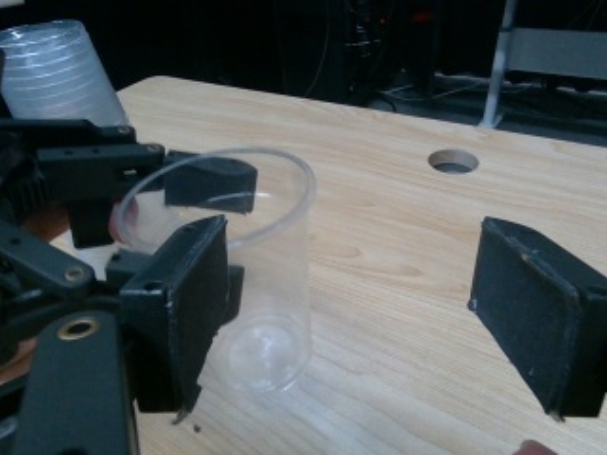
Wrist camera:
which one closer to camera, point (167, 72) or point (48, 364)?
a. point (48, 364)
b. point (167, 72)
a.

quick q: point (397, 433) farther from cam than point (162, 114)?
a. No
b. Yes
a.

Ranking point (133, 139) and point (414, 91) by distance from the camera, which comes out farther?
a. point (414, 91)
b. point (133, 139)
a.

